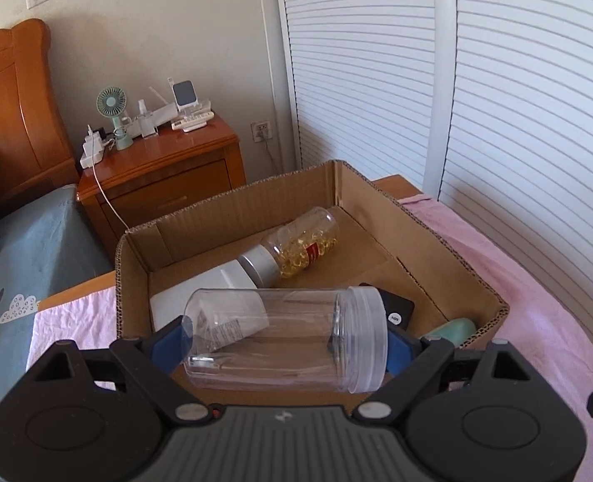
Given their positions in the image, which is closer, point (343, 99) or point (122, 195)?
point (122, 195)

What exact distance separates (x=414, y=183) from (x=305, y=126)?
1.999 feet

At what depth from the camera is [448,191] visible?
59.2cm

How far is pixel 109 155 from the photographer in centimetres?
82.7

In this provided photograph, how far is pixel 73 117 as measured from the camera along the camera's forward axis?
0.823 meters

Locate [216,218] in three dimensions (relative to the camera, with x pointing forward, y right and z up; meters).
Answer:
(0.321, -0.085, 0.024)

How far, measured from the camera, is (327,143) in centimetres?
107.5

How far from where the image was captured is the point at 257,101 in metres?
1.176

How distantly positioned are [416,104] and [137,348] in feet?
2.321

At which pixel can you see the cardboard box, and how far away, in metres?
[430,236], 0.236 metres

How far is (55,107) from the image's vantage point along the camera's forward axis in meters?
0.675

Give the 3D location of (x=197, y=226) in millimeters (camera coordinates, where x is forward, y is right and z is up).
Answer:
(315, -103, 15)

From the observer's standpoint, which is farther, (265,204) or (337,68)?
(337,68)

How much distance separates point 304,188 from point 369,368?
259 mm

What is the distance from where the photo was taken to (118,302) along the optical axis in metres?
0.214

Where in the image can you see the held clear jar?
[286,337]

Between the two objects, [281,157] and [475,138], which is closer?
[475,138]

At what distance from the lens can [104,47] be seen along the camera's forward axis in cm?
76.4

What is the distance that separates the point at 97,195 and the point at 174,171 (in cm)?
22.2
